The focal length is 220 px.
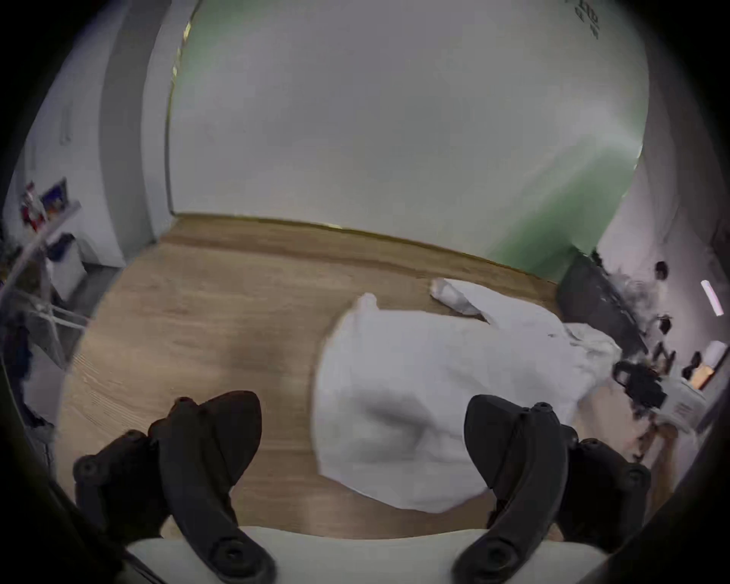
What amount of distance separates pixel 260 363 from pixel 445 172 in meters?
0.358

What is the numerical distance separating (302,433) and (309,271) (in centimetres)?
17.7

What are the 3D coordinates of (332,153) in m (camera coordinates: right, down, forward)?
(-0.046, -0.195, 0.257)

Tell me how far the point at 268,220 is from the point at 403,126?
243 millimetres

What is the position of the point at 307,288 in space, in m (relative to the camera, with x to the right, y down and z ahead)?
(-0.064, -0.005, 0.233)

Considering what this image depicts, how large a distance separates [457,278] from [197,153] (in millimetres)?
465

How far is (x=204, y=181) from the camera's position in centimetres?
24.0

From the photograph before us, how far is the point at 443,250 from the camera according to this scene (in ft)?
1.352

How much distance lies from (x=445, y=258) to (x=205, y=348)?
0.393 meters

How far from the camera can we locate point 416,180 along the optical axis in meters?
0.304

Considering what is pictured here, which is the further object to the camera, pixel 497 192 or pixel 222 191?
pixel 497 192

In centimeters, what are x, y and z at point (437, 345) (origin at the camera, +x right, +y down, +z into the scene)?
(6.4, 4.7, 18.1)

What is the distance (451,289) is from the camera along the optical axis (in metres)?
0.280

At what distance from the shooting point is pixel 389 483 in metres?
0.115

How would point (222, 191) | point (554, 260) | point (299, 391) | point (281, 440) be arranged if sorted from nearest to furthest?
point (281, 440)
point (299, 391)
point (222, 191)
point (554, 260)

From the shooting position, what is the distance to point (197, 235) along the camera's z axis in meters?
0.232

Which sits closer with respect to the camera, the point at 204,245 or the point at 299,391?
the point at 299,391

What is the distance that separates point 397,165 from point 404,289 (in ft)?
0.604

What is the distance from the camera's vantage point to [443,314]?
276mm

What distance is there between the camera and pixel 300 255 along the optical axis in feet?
0.876

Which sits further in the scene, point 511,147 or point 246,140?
point 511,147

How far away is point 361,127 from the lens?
237 mm

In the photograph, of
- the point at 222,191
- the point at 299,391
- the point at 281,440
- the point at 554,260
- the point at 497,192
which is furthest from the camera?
the point at 554,260
